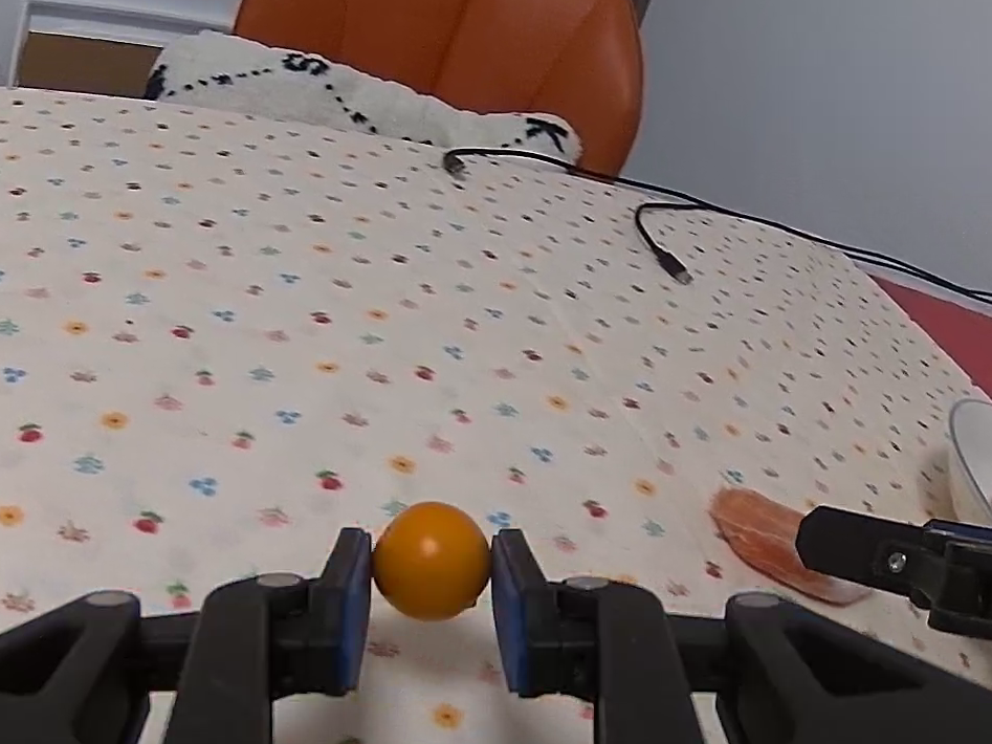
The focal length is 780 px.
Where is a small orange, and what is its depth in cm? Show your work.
Position in the image: (430, 561)
Endpoints: (431, 502), (431, 620)
Size in the image = 620 − 502 = 118 px
Physical size ≈ 2.3 cm
Distance from the camera = focal length × physical size ÷ size in the image = 780 × 2.3 ÷ 118 = 15.2 cm
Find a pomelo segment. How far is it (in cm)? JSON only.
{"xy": [757, 529], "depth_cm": 24.9}
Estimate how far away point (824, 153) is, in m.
1.211
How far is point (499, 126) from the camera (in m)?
0.820
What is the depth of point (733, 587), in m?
0.241
